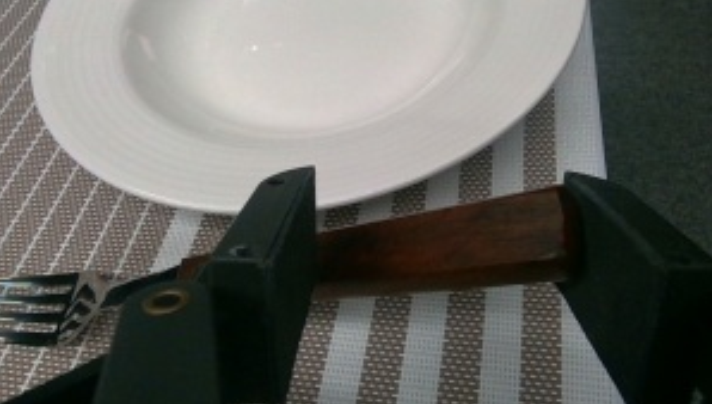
Along the camera's viewing axis, the striped placemat near <25, 182> is 21.4 cm out.
Looking through the camera, the white plate near <311, 27> is about 23.0 cm away.
Measured from the camera, the farther of point <125, 132> and point <80, 390> is point <125, 132>.
Seen from the camera, point <622, 32> lies at a depth of 126.3 cm.
The distance from the camera to point <631, 120> is 113.0 cm.
Point <648, 357> and the white plate near <311, 27> are 19.7 cm apart.
Point <197, 237> appears at a camera distance of 19.0 cm.
